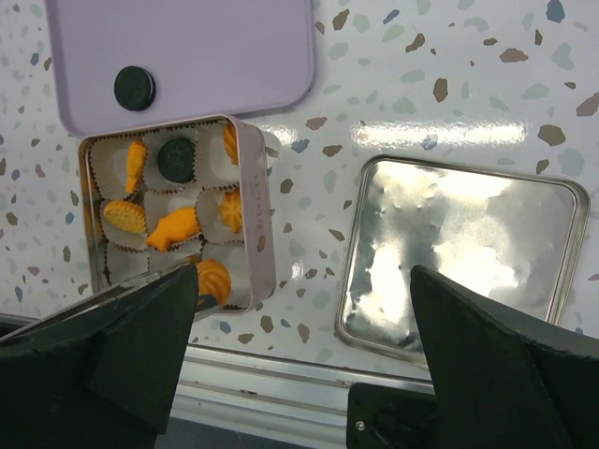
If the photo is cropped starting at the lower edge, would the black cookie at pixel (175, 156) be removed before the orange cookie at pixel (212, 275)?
no
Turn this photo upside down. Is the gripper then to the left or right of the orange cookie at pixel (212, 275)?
left
